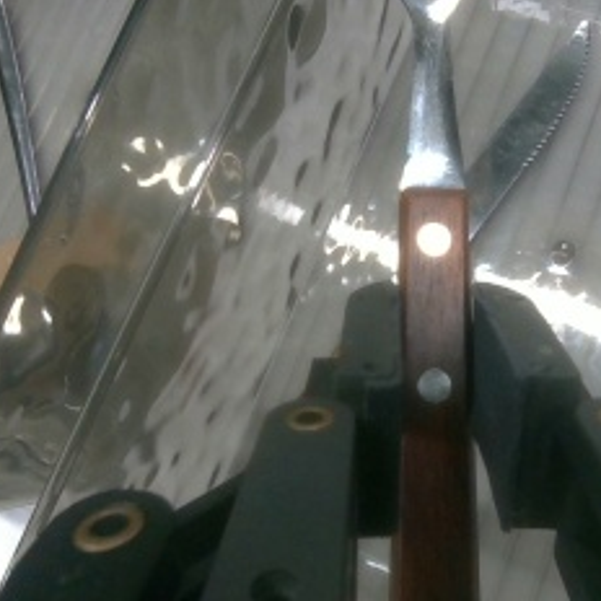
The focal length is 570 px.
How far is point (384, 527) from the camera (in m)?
0.073
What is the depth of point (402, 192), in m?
0.090
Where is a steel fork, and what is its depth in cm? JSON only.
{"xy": [433, 356], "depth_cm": 8.6}
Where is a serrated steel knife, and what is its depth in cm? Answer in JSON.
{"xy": [529, 115], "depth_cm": 18.8}
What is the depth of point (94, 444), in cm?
11.6
